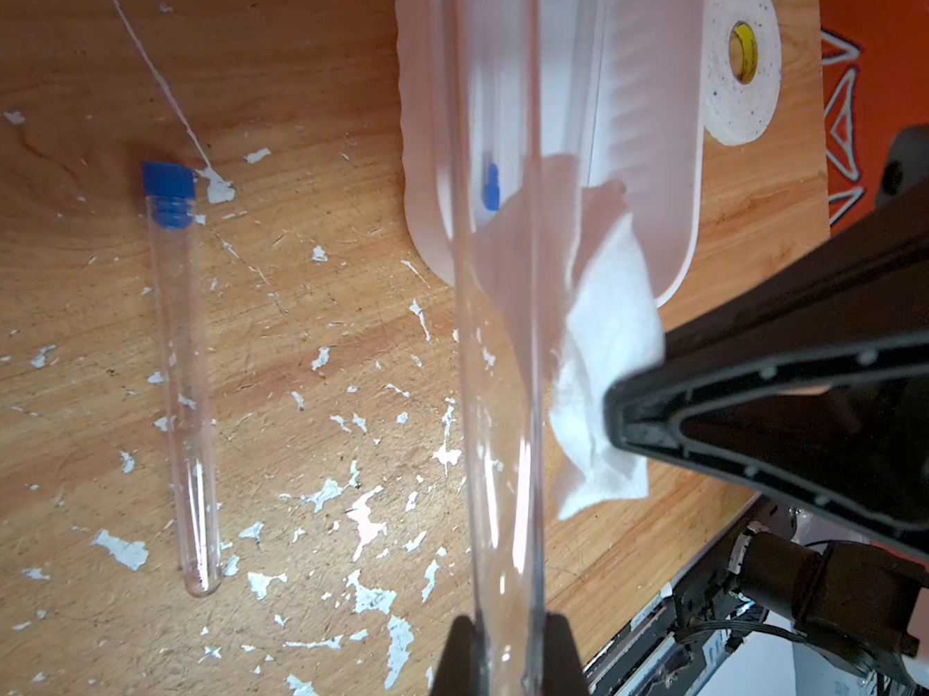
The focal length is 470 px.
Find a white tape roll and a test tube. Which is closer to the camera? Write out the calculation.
White tape roll: pixel (736, 100), depth ≈ 36.9 cm
Test tube: pixel (170, 182), depth ≈ 17.0 cm
Depths: 17.0 < 36.9
Closer to the camera: test tube
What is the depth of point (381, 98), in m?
0.222
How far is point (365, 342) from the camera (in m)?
0.231
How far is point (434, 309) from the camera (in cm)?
25.0
